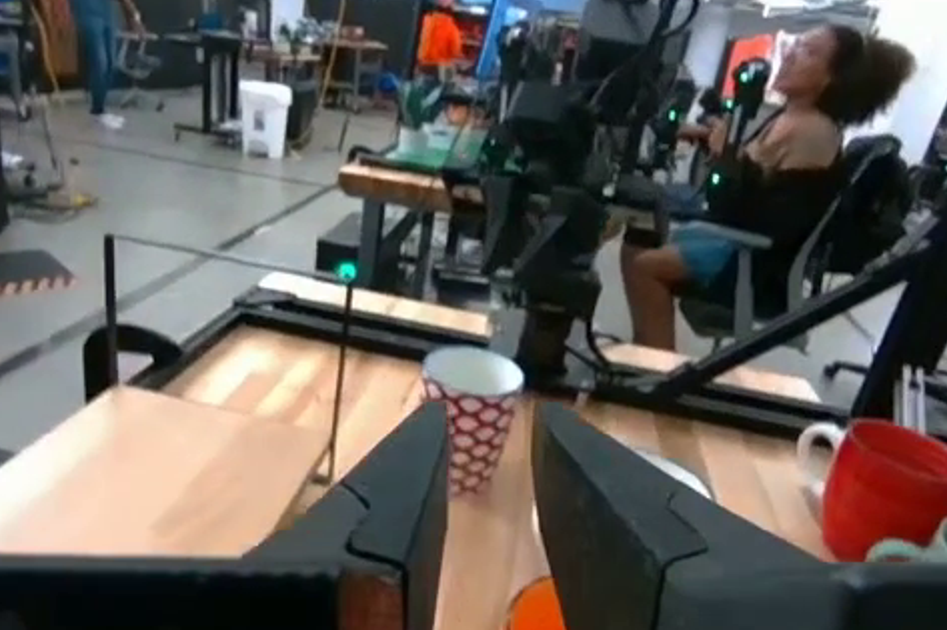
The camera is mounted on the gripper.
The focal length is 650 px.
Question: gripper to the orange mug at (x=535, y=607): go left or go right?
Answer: right

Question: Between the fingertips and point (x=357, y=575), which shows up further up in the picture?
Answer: the fingertips

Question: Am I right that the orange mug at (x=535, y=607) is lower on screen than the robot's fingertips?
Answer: yes

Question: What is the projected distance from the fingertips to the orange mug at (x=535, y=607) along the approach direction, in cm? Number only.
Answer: 16.3

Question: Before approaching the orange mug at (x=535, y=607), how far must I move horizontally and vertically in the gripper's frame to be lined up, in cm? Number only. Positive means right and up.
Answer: (3.8, -19.4)

